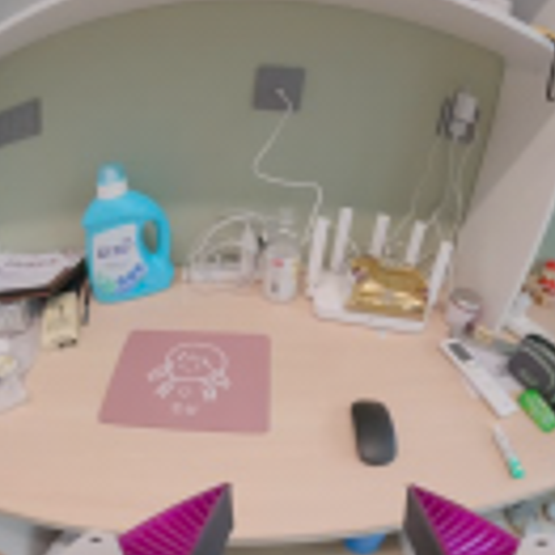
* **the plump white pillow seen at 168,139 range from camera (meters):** Not in frame.
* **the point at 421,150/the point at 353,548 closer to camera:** point at 421,150
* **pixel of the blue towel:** Not in the image.
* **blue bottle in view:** True.
